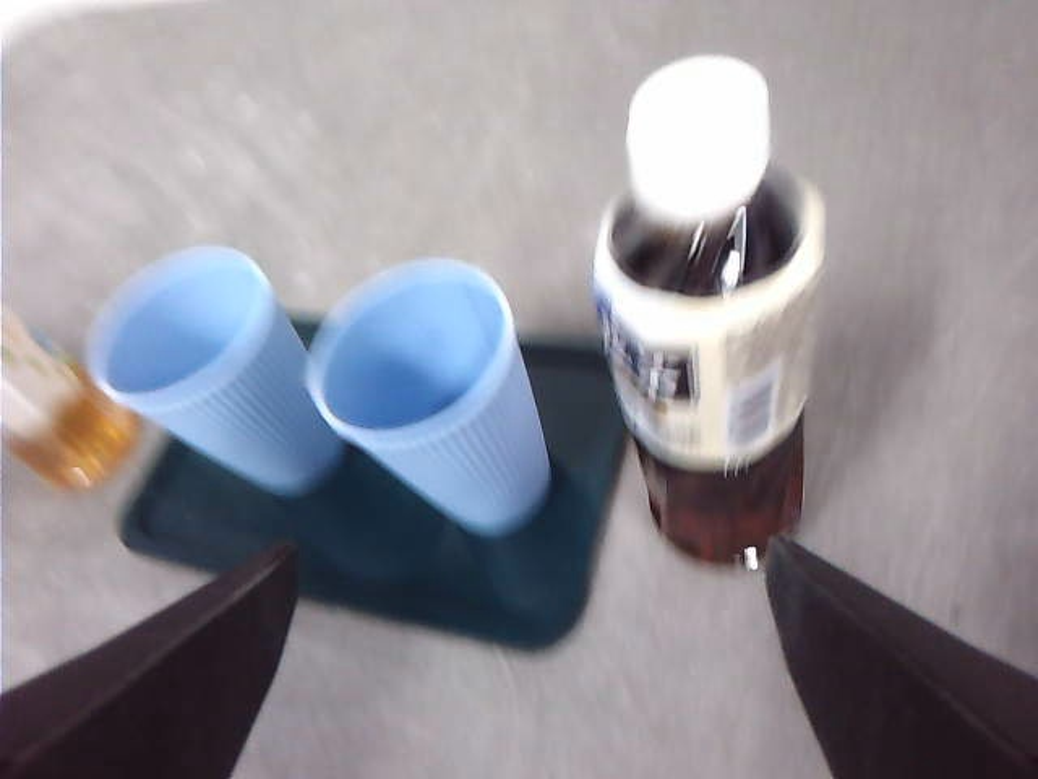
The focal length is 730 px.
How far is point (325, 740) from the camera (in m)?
0.32
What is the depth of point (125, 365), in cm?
33.2
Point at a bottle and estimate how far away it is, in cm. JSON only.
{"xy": [707, 255], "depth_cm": 17.9}
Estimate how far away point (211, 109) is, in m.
0.64
